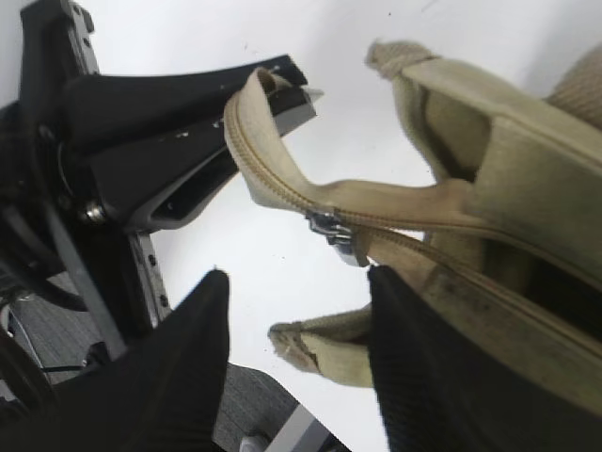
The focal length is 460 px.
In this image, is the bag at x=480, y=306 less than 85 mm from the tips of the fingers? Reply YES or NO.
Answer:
YES
